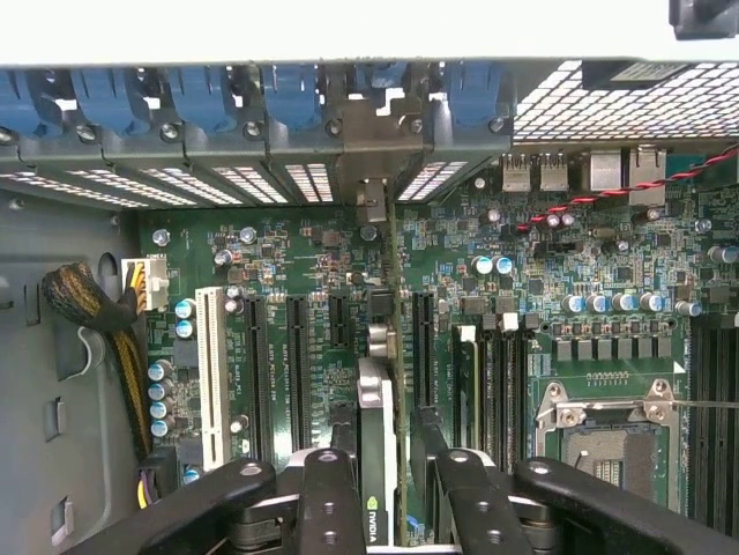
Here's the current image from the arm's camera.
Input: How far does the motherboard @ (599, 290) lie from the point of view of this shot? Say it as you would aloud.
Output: twenty-three centimetres
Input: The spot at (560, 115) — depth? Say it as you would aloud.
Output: fifteen centimetres
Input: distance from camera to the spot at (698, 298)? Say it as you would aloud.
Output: twenty-three centimetres
